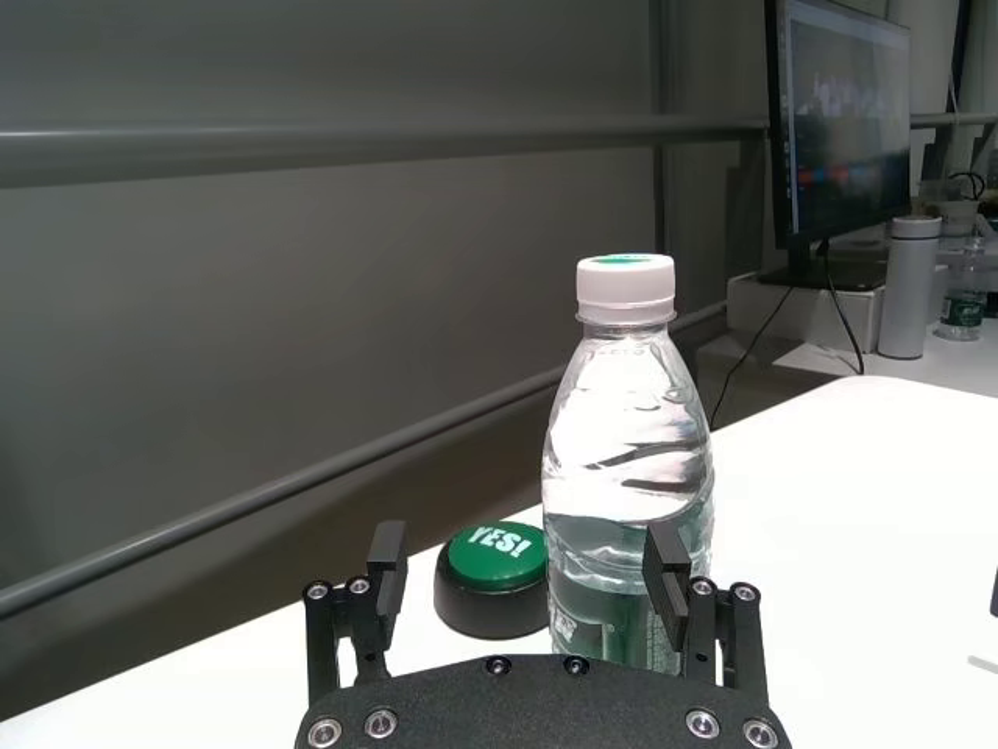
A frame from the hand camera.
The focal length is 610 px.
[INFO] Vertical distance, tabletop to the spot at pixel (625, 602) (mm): 118
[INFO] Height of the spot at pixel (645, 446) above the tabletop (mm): 172
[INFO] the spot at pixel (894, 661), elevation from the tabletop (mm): 0
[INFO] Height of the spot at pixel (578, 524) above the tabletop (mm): 144
